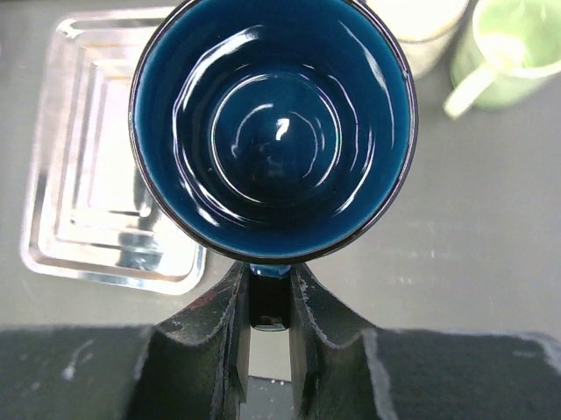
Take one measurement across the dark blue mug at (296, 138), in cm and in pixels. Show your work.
Physical size ≈ 9.0 cm
Opposite edges: (131, 138), (415, 138)
Apparent size = 415 − 131 = 284 px
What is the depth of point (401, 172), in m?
0.110
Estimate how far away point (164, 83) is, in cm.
11.3
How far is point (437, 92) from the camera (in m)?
0.366
